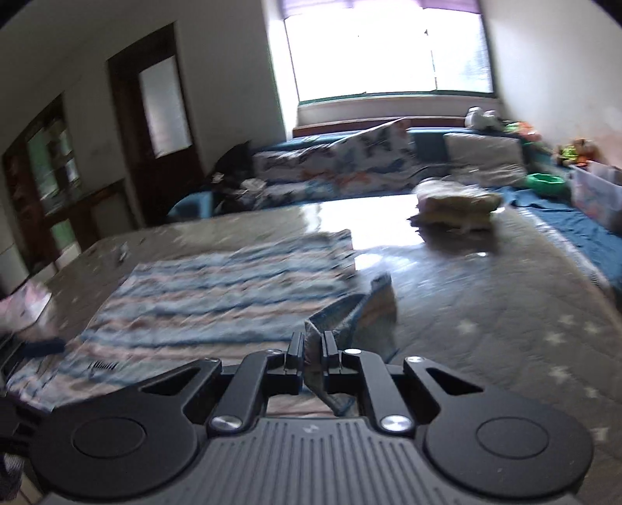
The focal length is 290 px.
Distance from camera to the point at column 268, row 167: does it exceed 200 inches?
No.
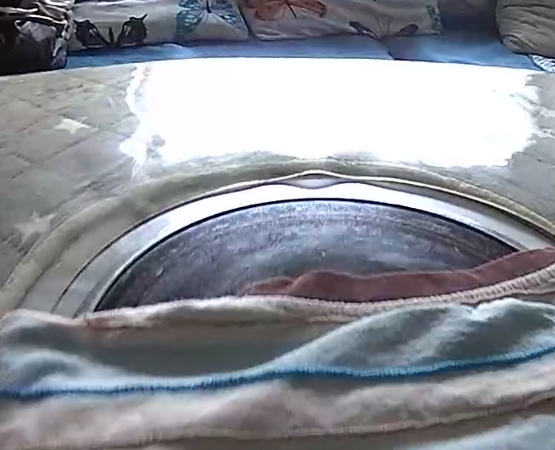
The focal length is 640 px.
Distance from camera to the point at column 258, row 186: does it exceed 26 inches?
No.
